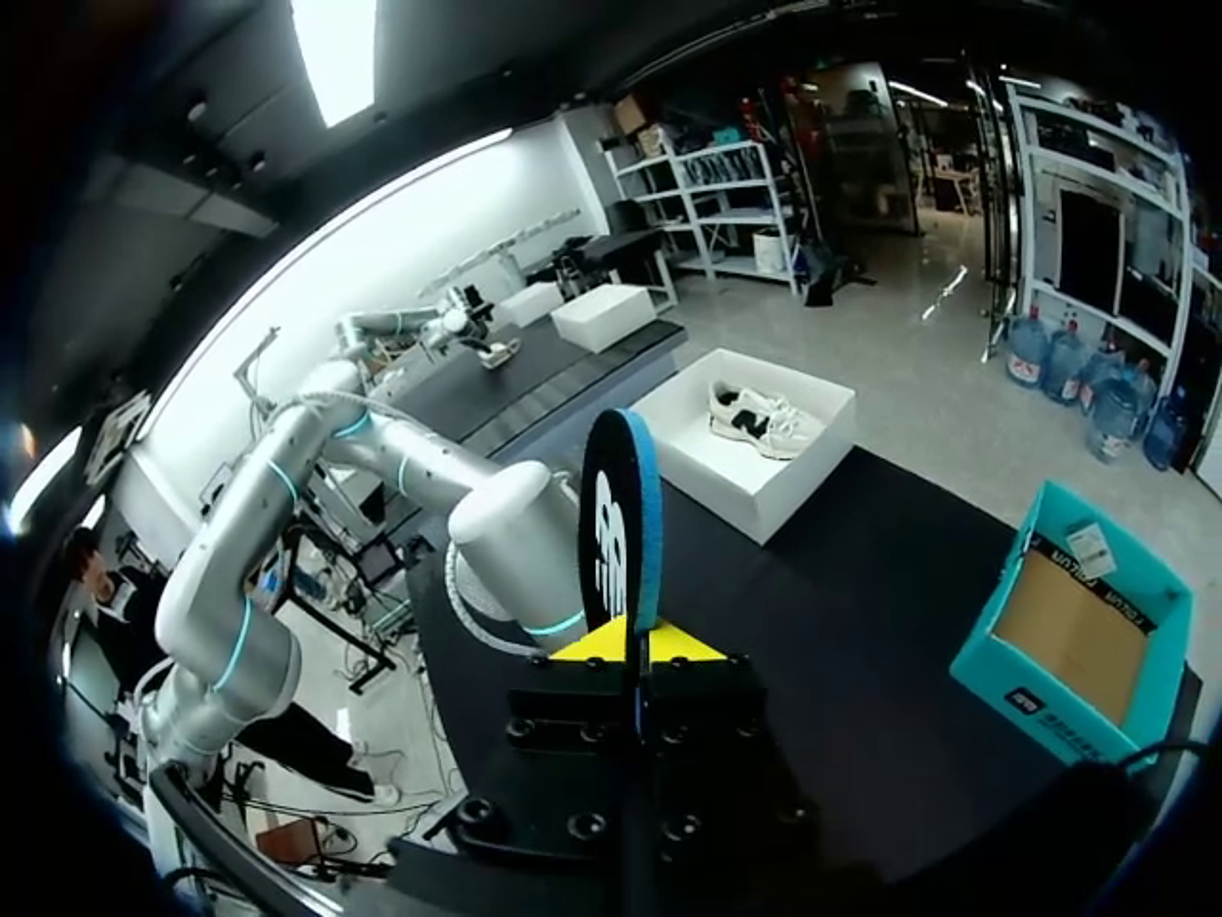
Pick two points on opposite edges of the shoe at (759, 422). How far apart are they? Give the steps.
True size ≈ 10.5 cm
Endpoints: (750, 442), (771, 396)
Size in pixels = √((771 - 750)² + (442 - 396)²) = 51 px
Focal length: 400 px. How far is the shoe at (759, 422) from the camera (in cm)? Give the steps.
Depth = focal length · true size / size in pixels = 400 · 10.5 / 51 = 82.4 cm
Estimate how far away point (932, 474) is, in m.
1.48
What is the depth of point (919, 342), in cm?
213.1
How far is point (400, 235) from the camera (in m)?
3.19
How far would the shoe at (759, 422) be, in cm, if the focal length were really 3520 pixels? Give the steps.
Depth = focal length · true size / size in pixels = 3520 · 10.5 / 51 = 724.7 cm
